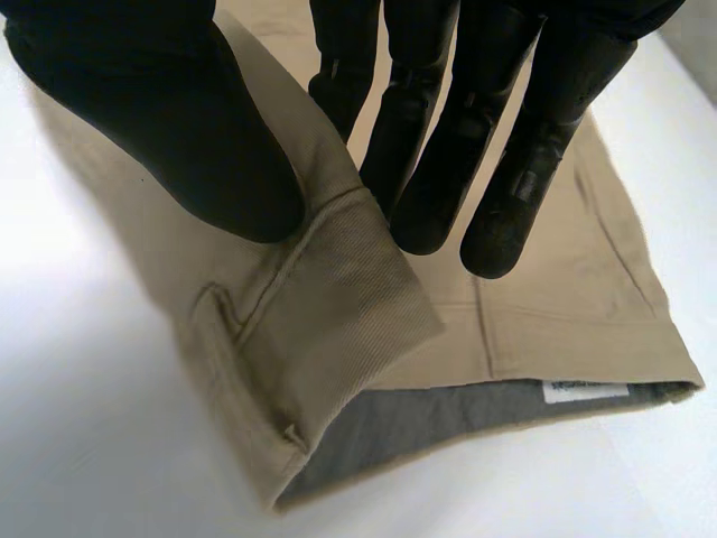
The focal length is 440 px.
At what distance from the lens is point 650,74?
55.0cm

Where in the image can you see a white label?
(583, 389)

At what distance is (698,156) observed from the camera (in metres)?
0.522

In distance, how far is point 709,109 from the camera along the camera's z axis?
0.585m

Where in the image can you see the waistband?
(359, 280)

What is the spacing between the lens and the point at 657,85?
21.56 inches

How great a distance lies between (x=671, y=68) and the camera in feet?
1.932

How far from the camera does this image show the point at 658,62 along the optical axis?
0.579 meters

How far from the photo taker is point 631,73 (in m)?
0.531
